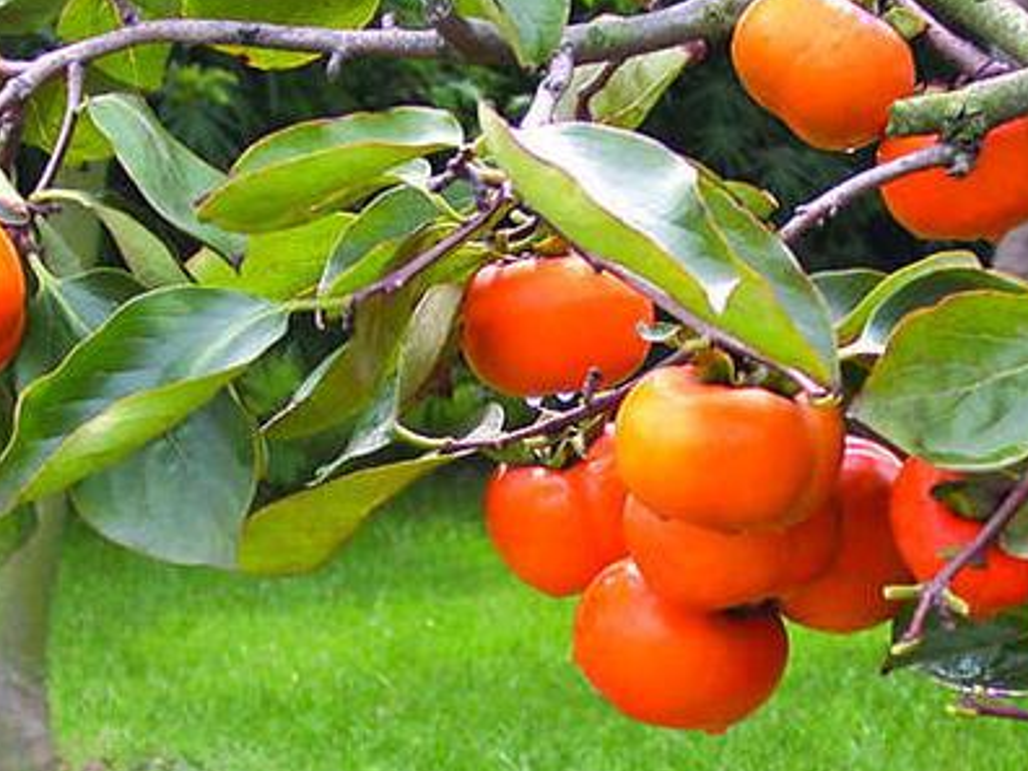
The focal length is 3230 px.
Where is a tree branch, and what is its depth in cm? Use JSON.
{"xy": [860, 188], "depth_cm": 118.5}
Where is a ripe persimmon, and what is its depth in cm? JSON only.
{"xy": [725, 450], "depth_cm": 111.5}
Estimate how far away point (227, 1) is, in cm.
150.5
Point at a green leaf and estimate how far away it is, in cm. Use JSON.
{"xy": [671, 234], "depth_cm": 104.4}
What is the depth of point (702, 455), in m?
1.117
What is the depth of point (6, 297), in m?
1.190
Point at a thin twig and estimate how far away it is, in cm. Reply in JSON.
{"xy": [990, 530], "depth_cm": 111.6}
